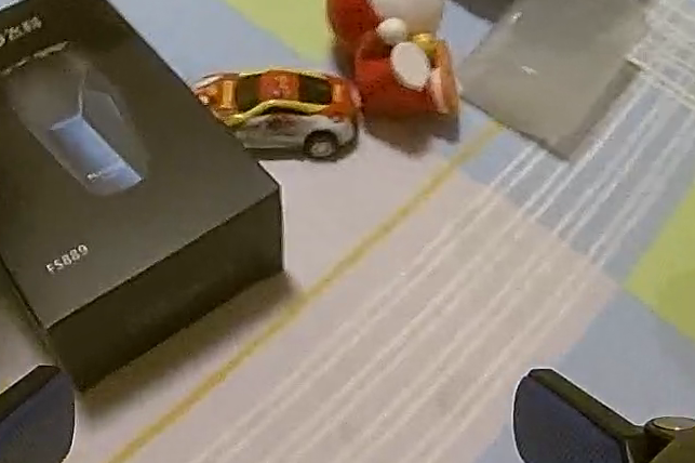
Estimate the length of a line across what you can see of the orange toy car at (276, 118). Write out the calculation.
Physical size: about 3.2 cm
Edge pixels: (275, 156), (278, 68)
Size in the image = sqrt((278 - 275)^2 + (156 - 68)^2) = 88 px
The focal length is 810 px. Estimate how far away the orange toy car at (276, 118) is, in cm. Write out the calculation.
Depth = focal length * physical size / size in the image = 810 * 3.2 / 88 = 29.5 cm
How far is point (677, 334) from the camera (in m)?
0.250
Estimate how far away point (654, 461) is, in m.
0.082
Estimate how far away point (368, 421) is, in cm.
23.5
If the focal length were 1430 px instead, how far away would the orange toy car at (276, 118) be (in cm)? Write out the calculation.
Depth = focal length * physical size / size in the image = 1430 * 3.2 / 88 = 52.0 cm
